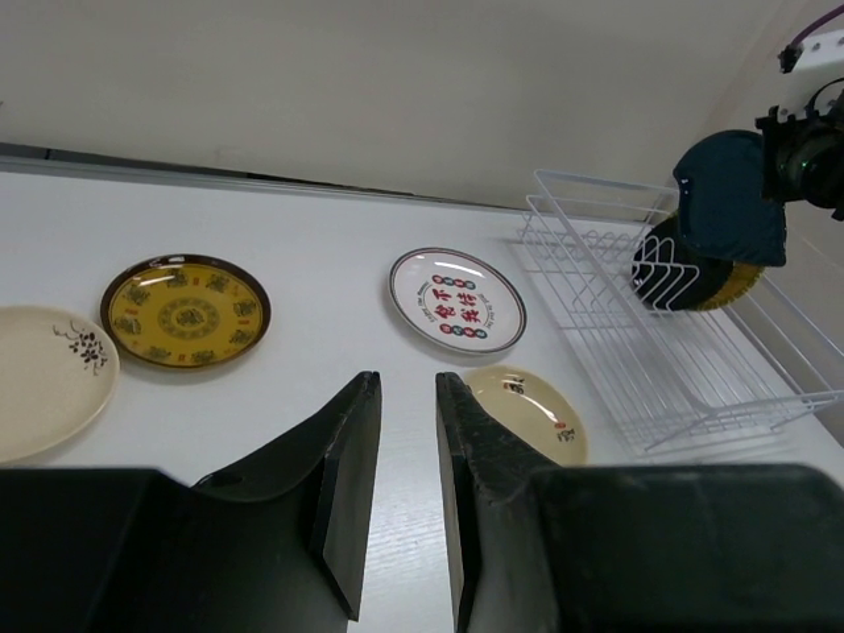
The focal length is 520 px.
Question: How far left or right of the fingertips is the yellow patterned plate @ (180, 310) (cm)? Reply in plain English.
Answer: Lining my fingers up with the yellow patterned plate @ (180, 310) takes a sideways move of 22.9 cm to the left.

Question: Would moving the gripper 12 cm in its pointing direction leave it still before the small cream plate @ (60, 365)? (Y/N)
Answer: Y.

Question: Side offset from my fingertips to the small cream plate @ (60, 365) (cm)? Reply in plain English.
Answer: The side offset from the fingertips to the small cream plate @ (60, 365) works out to 29.1 cm to the left.

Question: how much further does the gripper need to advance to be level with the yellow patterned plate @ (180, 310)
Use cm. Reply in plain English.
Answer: The gripper's remaining advance to be level with the yellow patterned plate @ (180, 310) is 23.9 cm.

